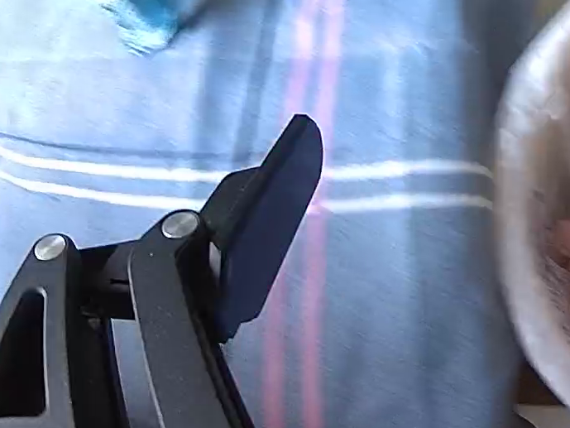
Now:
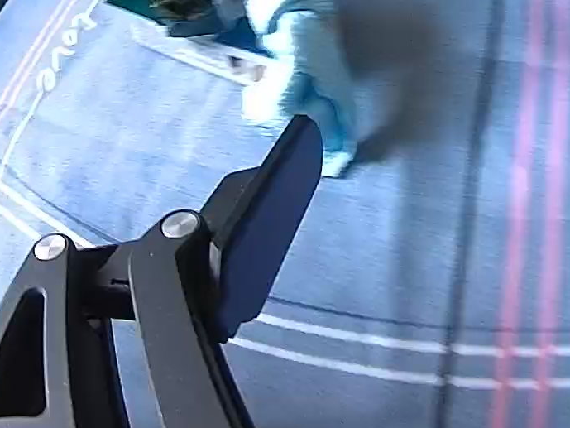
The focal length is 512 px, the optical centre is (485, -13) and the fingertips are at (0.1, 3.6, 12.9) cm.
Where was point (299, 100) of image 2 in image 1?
out of view
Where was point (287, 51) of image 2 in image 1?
out of view
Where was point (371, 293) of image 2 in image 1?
[181, 133]
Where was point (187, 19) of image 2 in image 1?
out of view
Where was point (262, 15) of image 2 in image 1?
out of view
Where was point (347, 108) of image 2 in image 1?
out of view
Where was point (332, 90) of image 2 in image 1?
out of view
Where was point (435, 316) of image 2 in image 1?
[228, 147]
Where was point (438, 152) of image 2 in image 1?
[242, 15]
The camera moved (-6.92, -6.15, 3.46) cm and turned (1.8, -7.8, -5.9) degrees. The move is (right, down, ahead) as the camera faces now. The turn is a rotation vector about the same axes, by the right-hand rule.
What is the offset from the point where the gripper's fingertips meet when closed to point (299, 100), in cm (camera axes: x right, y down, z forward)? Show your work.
Match in image 1: out of view, so can't triangulate
Depth by eye ≈ 19.4 cm
Right of the camera ≈ -7.5 cm
Down from the camera ≈ 4.6 cm
From the fingertips = (right, down, depth) − fingertips = (-7.5, 4.6, 19.4) − (0.1, 3.6, 12.9) = (-7.6, 1.0, 6.5) cm
Would the fingertips close on that exact spot? no
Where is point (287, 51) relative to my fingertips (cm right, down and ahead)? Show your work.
Match in image 1: out of view, so can't triangulate
Depth by eye ≈ 19.8 cm
Right of the camera ≈ -8.1 cm
Down from the camera ≈ 2.7 cm
From the fingertips = (right, down, depth) − fingertips = (-8.1, 2.7, 19.8) − (0.1, 3.6, 12.9) = (-8.2, -0.9, 6.9) cm
Would the fingertips close on that exact spot? no
